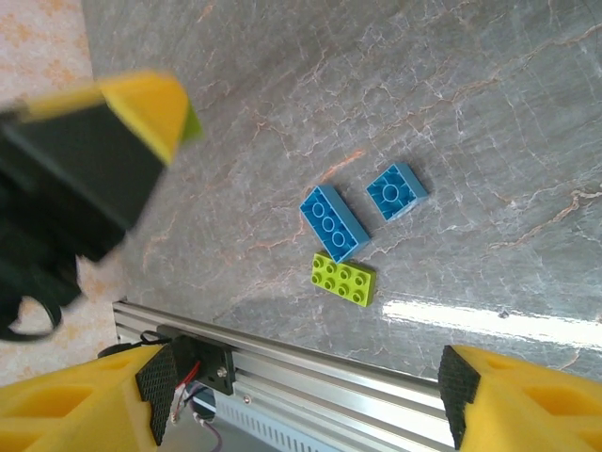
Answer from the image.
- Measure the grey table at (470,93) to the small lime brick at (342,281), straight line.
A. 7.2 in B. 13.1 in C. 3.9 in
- A
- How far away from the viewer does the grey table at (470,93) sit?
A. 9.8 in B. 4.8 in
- A
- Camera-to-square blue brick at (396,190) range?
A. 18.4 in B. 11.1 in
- B
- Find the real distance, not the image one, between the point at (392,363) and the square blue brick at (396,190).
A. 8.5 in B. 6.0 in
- B
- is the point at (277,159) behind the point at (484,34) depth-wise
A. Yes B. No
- A
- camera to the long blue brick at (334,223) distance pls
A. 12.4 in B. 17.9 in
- A
